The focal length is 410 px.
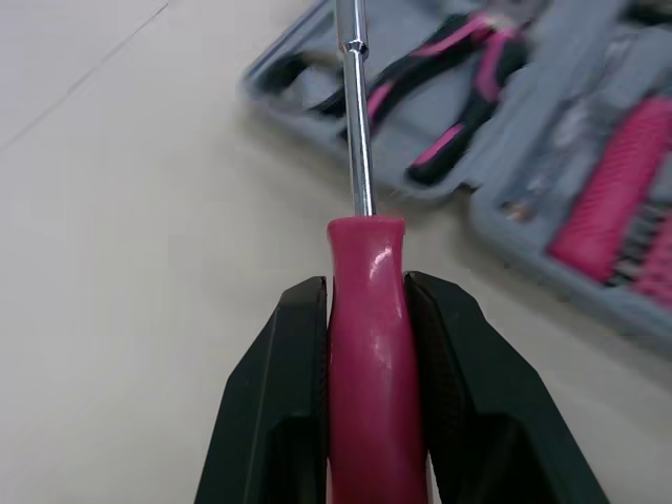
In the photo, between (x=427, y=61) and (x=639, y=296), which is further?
(x=427, y=61)

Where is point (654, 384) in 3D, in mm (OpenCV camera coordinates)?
(114, 47, 146)

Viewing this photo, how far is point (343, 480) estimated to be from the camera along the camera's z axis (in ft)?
0.23

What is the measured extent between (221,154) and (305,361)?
16.2 cm

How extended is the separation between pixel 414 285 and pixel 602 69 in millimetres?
174

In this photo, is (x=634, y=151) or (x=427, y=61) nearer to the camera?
(x=634, y=151)

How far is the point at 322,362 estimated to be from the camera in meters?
0.07

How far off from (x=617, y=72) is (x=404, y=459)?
0.20 meters

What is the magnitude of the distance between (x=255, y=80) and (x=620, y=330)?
0.19 metres

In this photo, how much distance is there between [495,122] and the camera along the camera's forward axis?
0.18 m

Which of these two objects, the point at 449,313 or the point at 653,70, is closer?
the point at 449,313

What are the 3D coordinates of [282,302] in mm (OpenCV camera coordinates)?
(-11, 10, 82)

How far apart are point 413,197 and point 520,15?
119 mm

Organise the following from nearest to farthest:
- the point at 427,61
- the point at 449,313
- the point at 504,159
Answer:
the point at 449,313, the point at 504,159, the point at 427,61

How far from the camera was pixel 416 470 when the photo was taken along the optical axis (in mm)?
69

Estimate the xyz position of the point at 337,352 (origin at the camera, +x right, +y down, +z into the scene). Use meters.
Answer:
(0.000, 0.019, 0.078)

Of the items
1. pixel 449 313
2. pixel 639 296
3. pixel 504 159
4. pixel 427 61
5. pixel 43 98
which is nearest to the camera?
pixel 449 313

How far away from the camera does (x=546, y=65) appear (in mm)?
192

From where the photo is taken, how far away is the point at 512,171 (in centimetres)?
16.9

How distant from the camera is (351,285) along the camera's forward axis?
0.274ft

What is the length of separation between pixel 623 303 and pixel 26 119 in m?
0.31

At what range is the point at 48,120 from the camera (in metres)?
0.23

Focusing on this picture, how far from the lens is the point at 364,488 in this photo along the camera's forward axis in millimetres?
68
